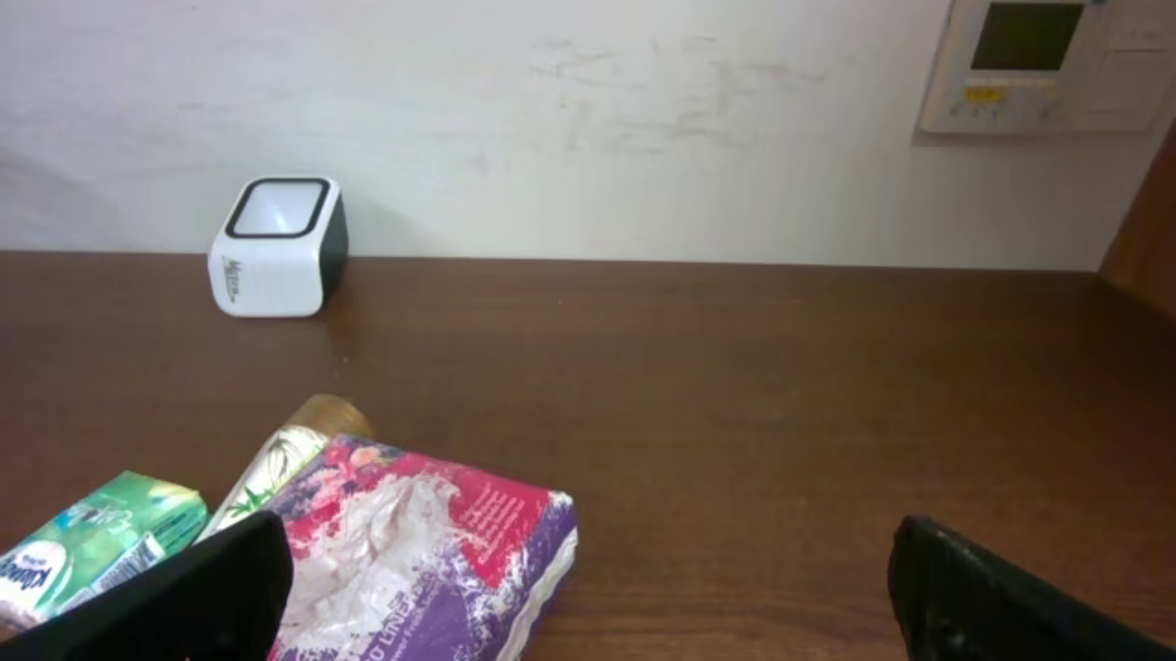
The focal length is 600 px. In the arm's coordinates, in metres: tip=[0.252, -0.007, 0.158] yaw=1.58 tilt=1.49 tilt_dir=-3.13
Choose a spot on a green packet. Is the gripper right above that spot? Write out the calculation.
Green packet: at (133, 524)
Going straight down, the gripper lands: below the picture
Gap right in the picture ~ -0.205 m
Gap up in the picture ~ 0.125 m
Picture right, in the arm's axes = (cos(yaw), sin(yaw)) = (cos(1.58), sin(1.58)) = (-0.009, 1.000)
Picture up, in the arm's axes = (-sin(yaw), cos(yaw)) = (-1.000, -0.009)
Move = gap right * picture right + gap up * picture up = -0.205 * (-0.009, 1.000) + 0.125 * (-1.000, -0.009) = (-0.123, -0.206) m
Goal = tip + move = (0.252, -0.007) + (-0.123, -0.206) = (0.129, -0.213) m
Length of the move = sqrt((-0.123)**2 + (-0.206)**2) = 0.240 m
Lined up (within 0.02 m)? 0.240 >= 0.02, so no
